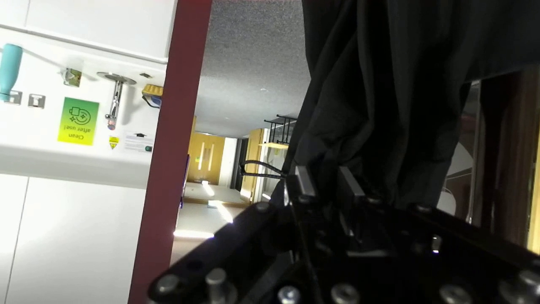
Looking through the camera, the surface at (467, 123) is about 309 centimeters away.
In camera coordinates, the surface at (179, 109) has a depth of 147 centimeters.
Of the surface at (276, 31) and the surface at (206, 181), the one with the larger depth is the surface at (206, 181).
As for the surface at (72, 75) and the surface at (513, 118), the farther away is the surface at (72, 75).
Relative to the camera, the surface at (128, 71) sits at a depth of 158 centimeters.
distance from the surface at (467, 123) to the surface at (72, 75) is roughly 358 centimeters
